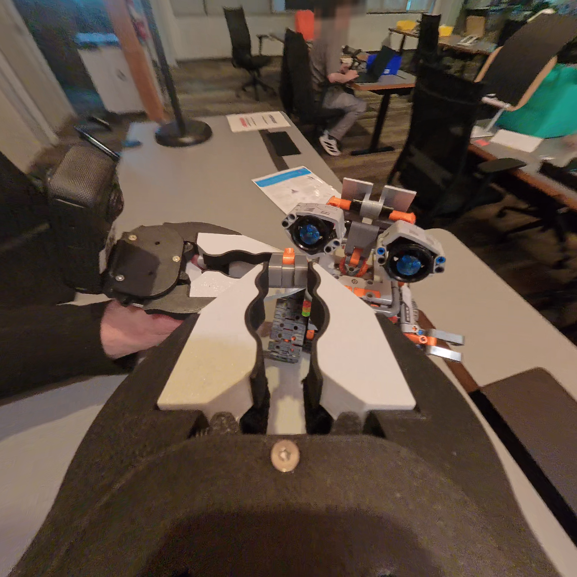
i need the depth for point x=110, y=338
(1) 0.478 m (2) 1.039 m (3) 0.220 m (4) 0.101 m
(3) 0.220 m

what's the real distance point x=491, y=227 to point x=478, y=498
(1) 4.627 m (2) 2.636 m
(2) 2.636 m

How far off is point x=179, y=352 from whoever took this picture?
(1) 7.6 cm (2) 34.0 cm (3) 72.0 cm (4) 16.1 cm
(1) 7.6 cm

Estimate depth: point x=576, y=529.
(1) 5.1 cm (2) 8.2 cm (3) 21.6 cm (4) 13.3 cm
(3) 21.6 cm

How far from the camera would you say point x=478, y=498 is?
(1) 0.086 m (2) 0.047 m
(2) 0.047 m

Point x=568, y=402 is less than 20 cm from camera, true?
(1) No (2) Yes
(1) No

